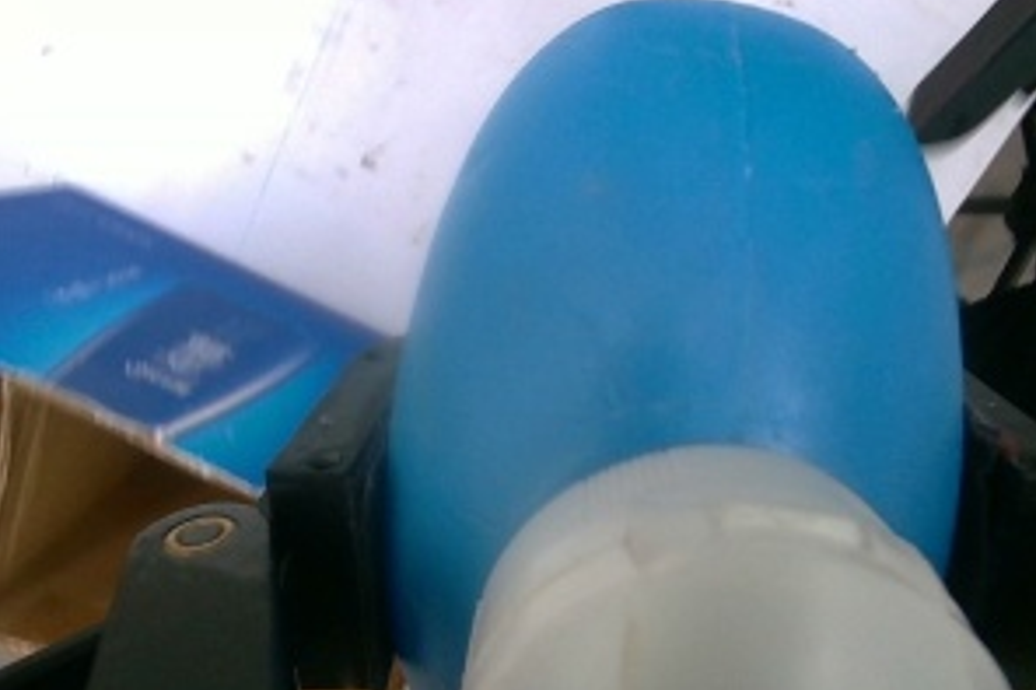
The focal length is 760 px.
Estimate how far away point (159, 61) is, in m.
0.351
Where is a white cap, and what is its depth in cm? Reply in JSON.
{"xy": [726, 628], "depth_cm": 4.8}
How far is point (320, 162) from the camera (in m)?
0.363
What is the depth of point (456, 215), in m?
0.084
